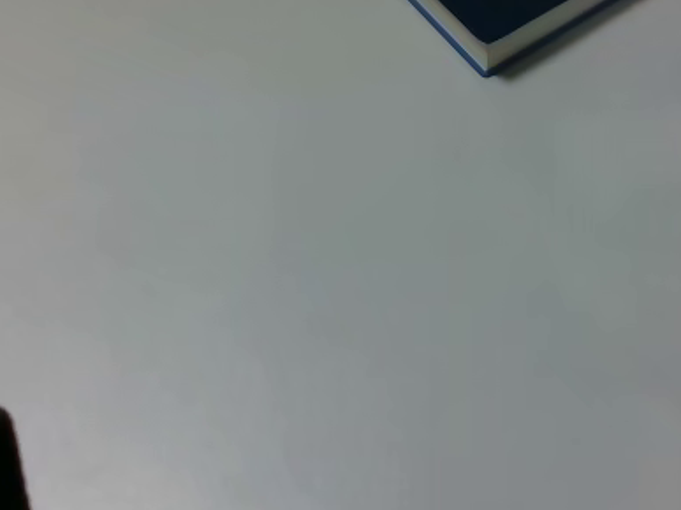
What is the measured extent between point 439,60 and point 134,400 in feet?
0.61

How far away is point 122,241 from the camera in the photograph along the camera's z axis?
416 mm

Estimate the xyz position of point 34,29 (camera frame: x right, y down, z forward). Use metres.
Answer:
(-0.133, -0.099, 0.477)

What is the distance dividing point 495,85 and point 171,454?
0.641 feet

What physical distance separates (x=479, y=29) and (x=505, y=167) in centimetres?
6.0

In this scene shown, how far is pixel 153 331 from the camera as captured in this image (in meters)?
0.40

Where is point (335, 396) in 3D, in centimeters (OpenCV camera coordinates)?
(-0.2, 4.9, 37.5)

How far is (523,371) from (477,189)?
0.258 feet

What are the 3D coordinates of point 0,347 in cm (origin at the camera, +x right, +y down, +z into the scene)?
(-12.1, 3.3, 39.8)

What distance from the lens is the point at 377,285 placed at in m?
0.40

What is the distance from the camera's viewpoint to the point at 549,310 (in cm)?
38.3

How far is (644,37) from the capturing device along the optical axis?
0.44 m

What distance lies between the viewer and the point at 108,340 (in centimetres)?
39.5

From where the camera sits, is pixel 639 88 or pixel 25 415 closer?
pixel 25 415

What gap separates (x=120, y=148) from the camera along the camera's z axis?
43.9 cm

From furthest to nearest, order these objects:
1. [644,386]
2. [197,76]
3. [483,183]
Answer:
[197,76]
[483,183]
[644,386]

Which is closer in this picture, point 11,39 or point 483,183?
point 483,183

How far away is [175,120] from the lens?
444 mm

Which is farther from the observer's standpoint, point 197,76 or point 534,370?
point 197,76

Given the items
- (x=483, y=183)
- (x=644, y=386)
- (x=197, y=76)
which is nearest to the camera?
(x=644, y=386)

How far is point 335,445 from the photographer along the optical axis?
36.5cm

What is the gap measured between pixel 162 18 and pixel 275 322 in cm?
16.2

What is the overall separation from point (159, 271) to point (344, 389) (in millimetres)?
86
